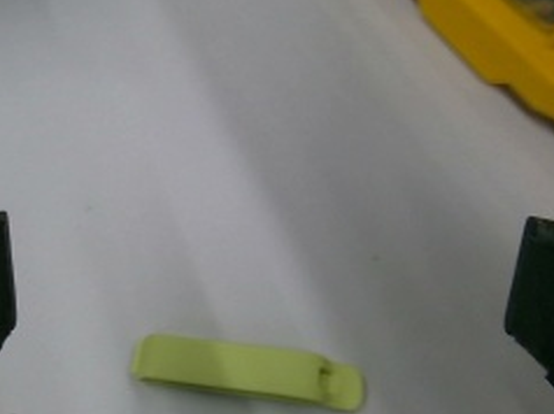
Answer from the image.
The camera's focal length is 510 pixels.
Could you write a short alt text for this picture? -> Lime-green clip-like strip on a pale surface
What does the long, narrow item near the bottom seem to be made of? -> Probably plastic
What's the camera depth reading for the small yellow-green strip at (250, 373), in inches? Use a full sentence. -> The small yellow-green strip at (250, 373) has a depth from the camera of 5.8 inches.
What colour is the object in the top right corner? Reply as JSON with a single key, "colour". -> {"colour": "yellow"}
will need to grip the small yellow-green strip at (250, 373), how wide is it
(Unit: inches) Use a full sentence. -> The small yellow-green strip at (250, 373) is roughly 0.5 inches across.
What's the span of the small yellow-green strip at (250, 373) along its longest direction, in inches? Use a full sentence. -> The actual length of the small yellow-green strip at (250, 373) is close to 2.7 inches.
